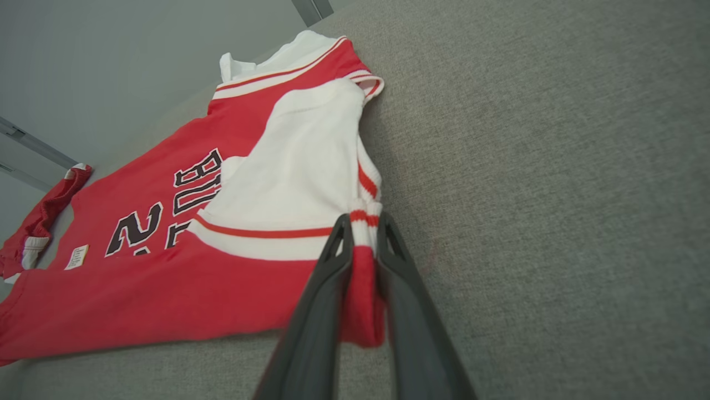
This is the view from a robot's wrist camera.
Q1. Seen from the camera, which is farther off, the spot at pixel <205, 236> or the spot at pixel <314, 227>? Tell me briefly.
A1. The spot at pixel <205, 236>.

Q2. What depth does the camera see the spot at pixel <178, 228> at? Tell me briefly.
A2. Somewhere near 200 mm.

Q3. Tell me the distance between the spot at pixel <314, 227> and the spot at pixel <450, 245>. Answer in a sentence.
A3. It's about 64 mm.

Q4. How far does the spot at pixel <239, 381> lie from the point of view of this shot? Tell me briefly.
A4. 135 mm from the camera.

